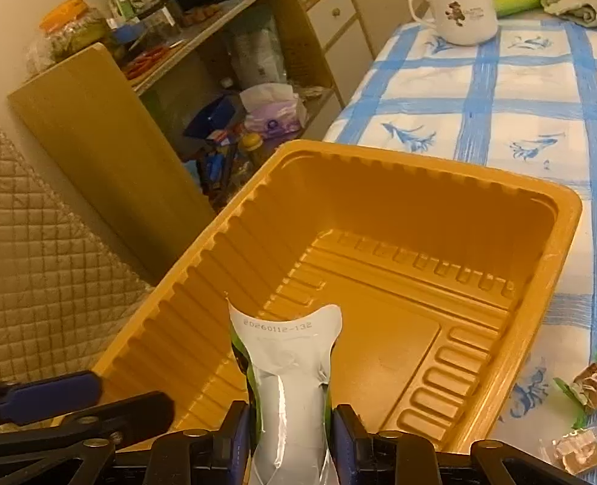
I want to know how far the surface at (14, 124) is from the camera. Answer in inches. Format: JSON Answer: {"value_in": 33.5}
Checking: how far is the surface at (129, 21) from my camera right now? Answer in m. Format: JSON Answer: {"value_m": 0.828}
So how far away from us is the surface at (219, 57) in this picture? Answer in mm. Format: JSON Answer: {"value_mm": 1283}
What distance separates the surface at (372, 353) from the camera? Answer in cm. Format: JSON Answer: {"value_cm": 26.8}
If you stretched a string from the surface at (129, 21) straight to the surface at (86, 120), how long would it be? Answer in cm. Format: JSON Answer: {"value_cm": 24.0}
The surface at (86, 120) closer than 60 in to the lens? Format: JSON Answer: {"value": true}
